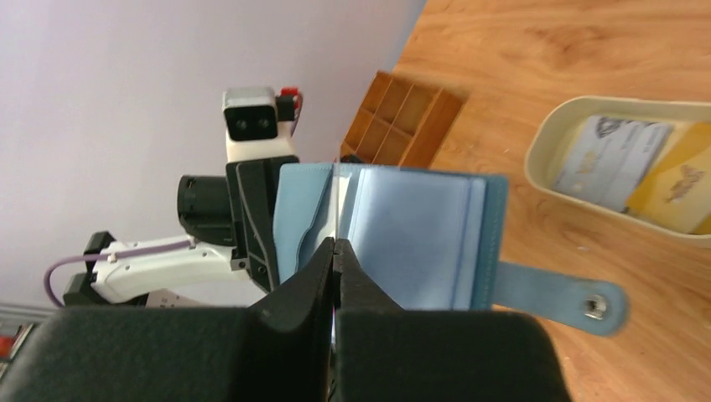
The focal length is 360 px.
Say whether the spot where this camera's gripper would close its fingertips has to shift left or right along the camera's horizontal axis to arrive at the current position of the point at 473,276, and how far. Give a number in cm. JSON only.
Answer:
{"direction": "right", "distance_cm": 6.3}

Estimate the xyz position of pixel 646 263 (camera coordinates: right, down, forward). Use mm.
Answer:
(252, 55, 306)

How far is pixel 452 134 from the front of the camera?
0.58 meters

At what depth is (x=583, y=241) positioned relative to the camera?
0.35 metres

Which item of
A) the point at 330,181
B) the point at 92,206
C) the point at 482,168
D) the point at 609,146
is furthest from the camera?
the point at 92,206

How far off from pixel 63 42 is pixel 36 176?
0.864ft

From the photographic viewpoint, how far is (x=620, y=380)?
0.971 ft

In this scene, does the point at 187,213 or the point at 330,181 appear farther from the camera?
the point at 187,213

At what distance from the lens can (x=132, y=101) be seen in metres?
0.70

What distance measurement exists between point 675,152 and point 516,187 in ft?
0.52

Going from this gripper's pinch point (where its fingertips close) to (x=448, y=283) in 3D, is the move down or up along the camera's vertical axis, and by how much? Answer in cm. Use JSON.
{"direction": "down", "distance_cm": 2.1}

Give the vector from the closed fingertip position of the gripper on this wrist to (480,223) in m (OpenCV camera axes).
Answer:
(0.066, -0.008, 0.020)

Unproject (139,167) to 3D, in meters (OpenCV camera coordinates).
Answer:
(-0.449, -0.067, 0.756)

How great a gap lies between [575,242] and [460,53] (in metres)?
0.40

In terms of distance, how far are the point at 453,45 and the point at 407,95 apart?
0.12 meters

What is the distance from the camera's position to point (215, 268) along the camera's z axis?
430mm

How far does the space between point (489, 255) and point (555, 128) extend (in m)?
0.29

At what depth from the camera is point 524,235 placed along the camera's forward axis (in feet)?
1.35

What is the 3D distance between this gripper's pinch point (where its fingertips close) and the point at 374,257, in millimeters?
39

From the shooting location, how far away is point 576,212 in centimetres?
36.9

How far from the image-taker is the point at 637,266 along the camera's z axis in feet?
1.02

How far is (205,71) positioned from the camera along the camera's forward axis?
729 millimetres

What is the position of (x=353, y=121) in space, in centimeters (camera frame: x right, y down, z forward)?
(0.3, -17.0, 79.5)

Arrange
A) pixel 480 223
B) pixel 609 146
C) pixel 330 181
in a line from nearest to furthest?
pixel 480 223 → pixel 330 181 → pixel 609 146

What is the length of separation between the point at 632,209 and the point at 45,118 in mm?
909

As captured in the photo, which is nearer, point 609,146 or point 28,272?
point 609,146

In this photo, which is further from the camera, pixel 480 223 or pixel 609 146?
pixel 609 146
